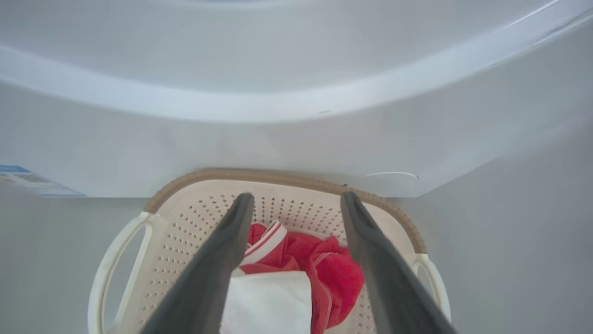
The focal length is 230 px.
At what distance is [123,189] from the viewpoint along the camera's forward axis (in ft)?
0.913

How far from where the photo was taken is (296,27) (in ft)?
0.413

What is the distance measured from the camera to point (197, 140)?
0.644 ft

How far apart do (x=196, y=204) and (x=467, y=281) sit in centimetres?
44.8

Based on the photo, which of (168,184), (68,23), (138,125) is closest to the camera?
(68,23)

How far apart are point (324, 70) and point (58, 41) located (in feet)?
0.518

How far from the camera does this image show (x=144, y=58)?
0.439ft

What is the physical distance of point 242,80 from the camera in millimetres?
156

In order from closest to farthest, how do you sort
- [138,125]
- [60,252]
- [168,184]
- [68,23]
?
[68,23] → [138,125] → [168,184] → [60,252]

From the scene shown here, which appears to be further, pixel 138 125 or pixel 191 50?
pixel 138 125

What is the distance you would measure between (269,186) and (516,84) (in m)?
0.223

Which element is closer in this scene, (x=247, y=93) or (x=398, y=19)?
(x=398, y=19)

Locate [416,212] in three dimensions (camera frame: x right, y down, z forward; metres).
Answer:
(0.216, 0.093, 0.404)

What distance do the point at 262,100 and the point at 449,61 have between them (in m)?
0.129

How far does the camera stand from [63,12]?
0.106 meters

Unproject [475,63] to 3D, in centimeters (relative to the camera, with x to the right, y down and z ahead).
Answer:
(11.0, -6.1, 13.4)

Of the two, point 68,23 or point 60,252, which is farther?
point 60,252

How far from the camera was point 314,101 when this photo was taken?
173 mm

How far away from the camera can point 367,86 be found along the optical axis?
16.1cm

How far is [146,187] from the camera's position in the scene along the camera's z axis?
0.893 ft

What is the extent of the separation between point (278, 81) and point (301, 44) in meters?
0.032

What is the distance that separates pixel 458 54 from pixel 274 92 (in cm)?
12.2

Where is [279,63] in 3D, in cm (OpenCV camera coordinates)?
(-1.1, -6.4, 14.6)
